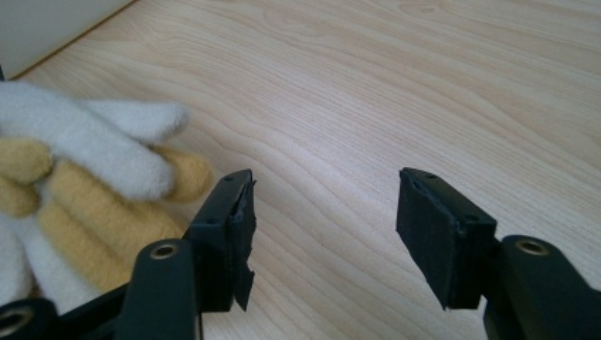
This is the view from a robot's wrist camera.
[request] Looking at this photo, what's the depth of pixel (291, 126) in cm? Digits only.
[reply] 21.3
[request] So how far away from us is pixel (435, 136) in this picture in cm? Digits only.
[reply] 18.8
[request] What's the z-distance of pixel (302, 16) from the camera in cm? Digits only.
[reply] 27.5
